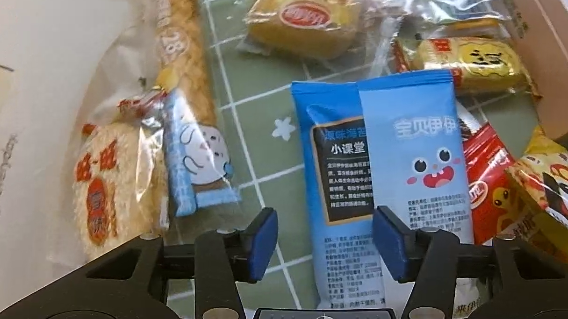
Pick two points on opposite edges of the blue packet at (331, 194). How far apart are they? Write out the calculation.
Actual size ≈ 3.3 cm
Edge pixels: (306, 198), (371, 190)
Size in the image = √((371 - 306)² + (198 - 190)²) = 65 px
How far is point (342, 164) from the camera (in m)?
0.17
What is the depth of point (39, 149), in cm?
14.9
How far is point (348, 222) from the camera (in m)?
0.17
